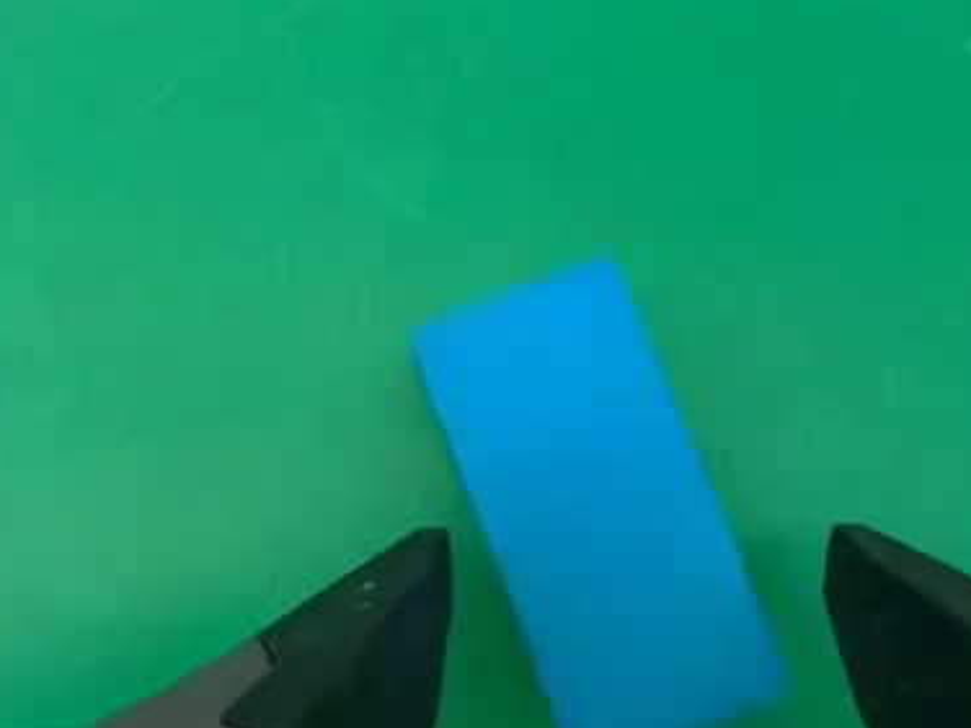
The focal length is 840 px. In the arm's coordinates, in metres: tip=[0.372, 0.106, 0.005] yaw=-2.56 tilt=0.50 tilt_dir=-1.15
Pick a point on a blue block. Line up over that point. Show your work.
Blue block: at (600, 507)
Going straight down, the gripper lands at: (633, 572)
Gap right in the image ≈ -0.005 m
Gap up in the image ≈ 0.008 m
Image right, in the arm's axes = (cos(yaw), sin(yaw)) = (cos(-2.56), sin(-2.56)) = (-0.836, -0.549)
Image up, in the arm's axes = (-sin(yaw), cos(yaw)) = (0.549, -0.836)
Move = gap right × image right + gap up × image up = -0.005 × (-0.836, -0.549) + 0.008 × (0.549, -0.836) = (0.009, -0.004) m
Target = tip + move = (0.372, 0.106) + (0.009, -0.004) = (0.381, 0.102) m
Distance to move = √(0.009² + (-0.004)²) = 0.010 m
Lined up to begin with (within 0.02 m)? 0.010 < 0.02, so yes
